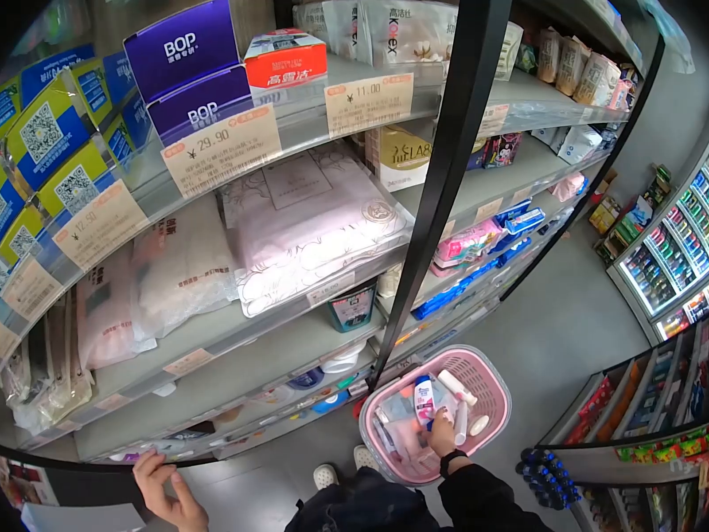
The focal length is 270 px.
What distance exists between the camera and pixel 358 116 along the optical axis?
0.440 feet

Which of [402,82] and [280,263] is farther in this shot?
[280,263]

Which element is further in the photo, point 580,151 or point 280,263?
point 580,151

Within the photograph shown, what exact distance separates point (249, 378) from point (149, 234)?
0.317m

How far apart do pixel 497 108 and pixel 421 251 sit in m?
0.153

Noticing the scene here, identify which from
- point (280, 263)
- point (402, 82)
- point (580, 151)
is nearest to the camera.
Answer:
point (402, 82)

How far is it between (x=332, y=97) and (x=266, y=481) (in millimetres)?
1603

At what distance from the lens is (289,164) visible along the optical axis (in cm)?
32.5

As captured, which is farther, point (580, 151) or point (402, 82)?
point (580, 151)

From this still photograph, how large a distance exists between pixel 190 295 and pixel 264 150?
17.7cm

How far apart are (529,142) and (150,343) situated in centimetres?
72.3

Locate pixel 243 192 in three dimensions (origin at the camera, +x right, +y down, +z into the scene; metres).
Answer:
(-0.135, -0.090, 0.304)

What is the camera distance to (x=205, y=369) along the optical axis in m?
0.423

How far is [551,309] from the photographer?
4.145 ft

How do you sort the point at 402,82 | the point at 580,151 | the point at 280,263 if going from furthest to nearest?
the point at 580,151 > the point at 280,263 > the point at 402,82

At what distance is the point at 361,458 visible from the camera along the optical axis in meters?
1.054

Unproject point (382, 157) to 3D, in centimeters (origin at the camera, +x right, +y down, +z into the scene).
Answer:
(3.2, -12.6, 29.7)

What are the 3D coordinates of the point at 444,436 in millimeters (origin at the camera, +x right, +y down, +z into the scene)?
(223, 422, 553)

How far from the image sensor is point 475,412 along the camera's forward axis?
764 millimetres

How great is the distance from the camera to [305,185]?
0.293 meters

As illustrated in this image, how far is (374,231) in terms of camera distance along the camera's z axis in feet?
0.840

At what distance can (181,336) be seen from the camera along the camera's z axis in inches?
9.28

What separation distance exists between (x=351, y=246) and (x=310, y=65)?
16.2 cm
